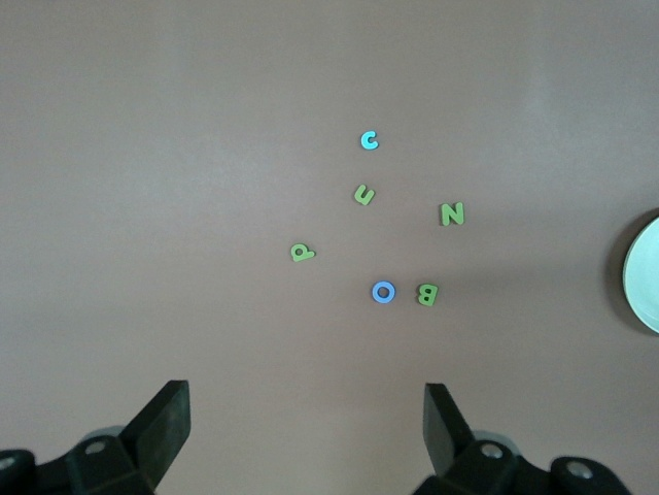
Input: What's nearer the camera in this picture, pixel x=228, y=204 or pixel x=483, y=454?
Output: pixel x=483, y=454
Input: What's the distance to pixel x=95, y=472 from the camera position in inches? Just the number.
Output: 3.9
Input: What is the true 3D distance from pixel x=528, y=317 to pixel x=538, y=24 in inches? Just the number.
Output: 16.4
